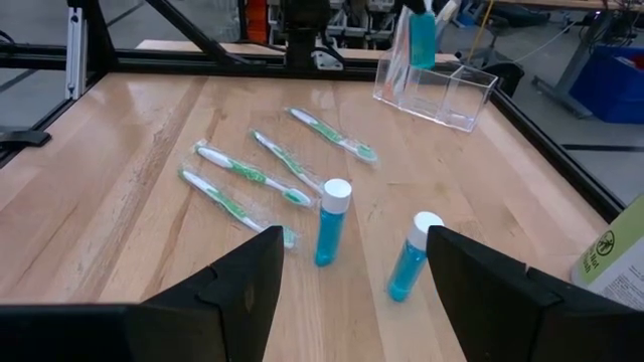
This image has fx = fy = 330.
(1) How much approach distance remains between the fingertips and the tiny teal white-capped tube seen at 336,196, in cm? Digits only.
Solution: 14.0
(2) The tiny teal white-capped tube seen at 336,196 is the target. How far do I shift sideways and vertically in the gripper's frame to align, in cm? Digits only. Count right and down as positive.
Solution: (-0.1, 4.5)
